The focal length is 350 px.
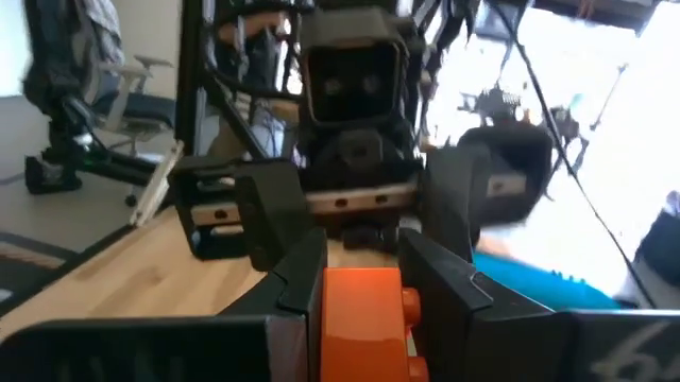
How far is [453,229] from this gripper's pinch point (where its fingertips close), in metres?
0.04

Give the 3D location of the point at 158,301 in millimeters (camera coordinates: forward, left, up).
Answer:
(394, 205, -130)

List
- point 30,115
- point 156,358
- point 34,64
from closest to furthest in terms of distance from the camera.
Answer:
1. point 156,358
2. point 34,64
3. point 30,115

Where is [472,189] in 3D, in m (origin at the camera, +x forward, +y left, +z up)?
(0.155, -0.060, 0.000)

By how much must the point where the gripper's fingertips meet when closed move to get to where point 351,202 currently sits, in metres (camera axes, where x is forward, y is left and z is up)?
(0.063, 0.004, 0.012)

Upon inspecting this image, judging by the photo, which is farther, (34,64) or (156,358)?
(34,64)

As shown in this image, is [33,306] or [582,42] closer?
[33,306]

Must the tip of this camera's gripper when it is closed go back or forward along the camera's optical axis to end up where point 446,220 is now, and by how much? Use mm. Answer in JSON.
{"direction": "forward", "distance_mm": 26}

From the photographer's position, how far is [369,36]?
0.497ft

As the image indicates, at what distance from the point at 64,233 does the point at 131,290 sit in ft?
5.68

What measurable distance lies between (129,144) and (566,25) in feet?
13.71

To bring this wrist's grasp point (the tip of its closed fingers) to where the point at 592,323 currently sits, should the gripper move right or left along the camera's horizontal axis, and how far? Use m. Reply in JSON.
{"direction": "right", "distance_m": 0.017}

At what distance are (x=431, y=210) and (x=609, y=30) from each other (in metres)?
4.61

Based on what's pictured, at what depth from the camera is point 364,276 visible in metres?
0.08

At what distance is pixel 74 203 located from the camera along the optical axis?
1978 mm

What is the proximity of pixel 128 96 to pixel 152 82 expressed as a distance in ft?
0.69

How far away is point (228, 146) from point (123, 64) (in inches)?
77.03

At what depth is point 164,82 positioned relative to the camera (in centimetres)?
229.8

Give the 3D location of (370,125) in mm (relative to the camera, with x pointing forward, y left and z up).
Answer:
(178, -17, 32)

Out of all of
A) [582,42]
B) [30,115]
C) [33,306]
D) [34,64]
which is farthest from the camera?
[582,42]

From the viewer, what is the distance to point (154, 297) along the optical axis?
40.0 cm

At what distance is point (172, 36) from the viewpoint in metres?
2.47

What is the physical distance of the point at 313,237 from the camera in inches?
3.87

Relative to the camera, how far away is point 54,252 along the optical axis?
62.88 inches

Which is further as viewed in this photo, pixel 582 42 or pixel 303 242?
pixel 582 42

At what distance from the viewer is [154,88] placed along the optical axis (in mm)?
2258

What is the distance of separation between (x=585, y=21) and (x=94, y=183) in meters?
4.62
